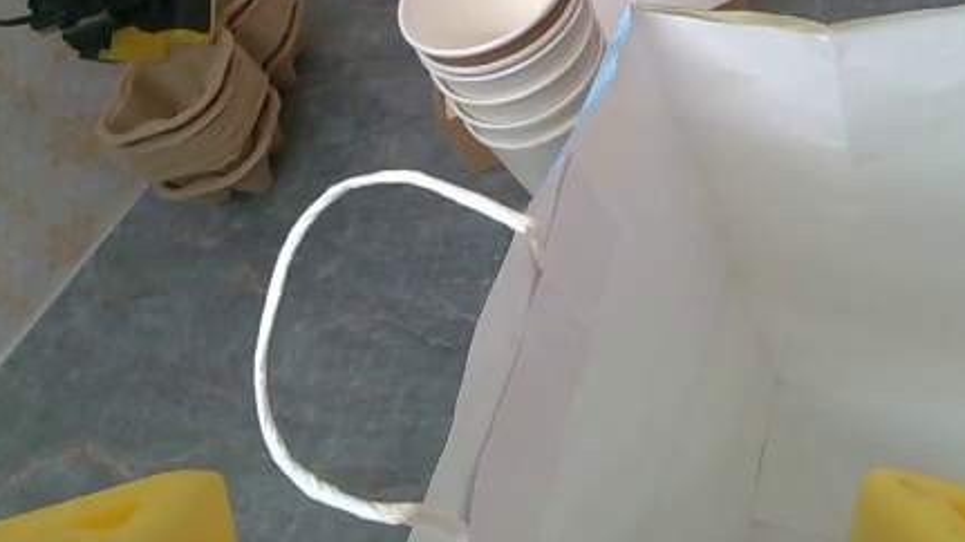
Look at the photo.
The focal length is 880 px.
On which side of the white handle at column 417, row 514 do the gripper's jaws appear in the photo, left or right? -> right
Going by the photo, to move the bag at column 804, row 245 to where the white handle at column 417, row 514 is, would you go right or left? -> left
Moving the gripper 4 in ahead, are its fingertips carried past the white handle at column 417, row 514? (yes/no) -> yes
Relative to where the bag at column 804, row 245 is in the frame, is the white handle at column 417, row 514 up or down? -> down
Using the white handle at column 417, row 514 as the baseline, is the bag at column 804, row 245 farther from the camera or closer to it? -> farther
